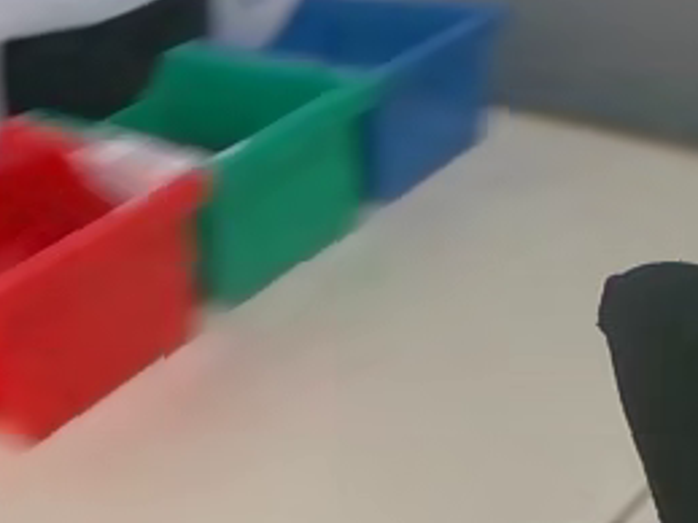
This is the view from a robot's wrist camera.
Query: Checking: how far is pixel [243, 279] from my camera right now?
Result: 23.1 in
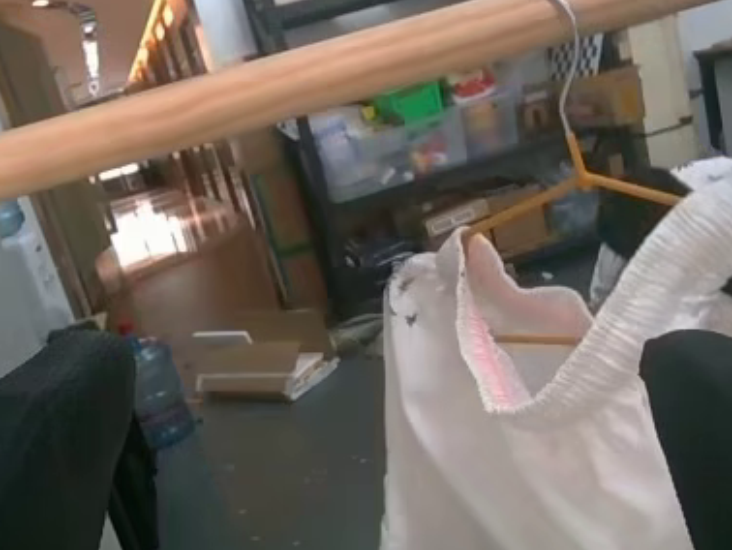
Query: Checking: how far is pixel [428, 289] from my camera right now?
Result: 17.8 in
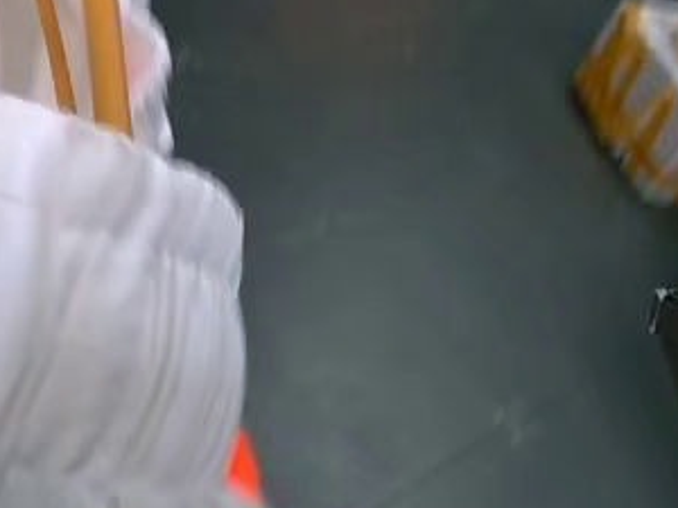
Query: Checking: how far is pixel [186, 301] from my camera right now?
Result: 3.6 in
